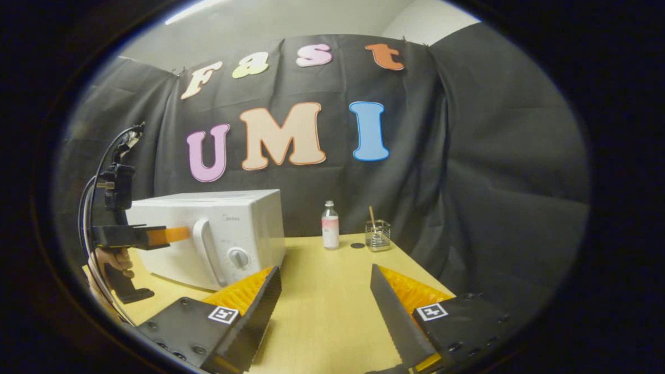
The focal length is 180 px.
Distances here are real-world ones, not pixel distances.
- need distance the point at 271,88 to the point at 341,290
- 92.6 centimetres.
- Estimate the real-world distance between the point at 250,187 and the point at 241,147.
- 20.4 centimetres.
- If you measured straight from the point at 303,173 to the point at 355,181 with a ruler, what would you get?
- 21.8 centimetres.
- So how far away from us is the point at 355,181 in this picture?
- 74.8 centimetres.
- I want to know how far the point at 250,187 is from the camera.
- 71.4 centimetres.
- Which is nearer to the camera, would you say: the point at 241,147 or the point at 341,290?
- The point at 341,290.
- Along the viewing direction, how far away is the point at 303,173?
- 72.5 centimetres.
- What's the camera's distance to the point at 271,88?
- 69.5 centimetres.
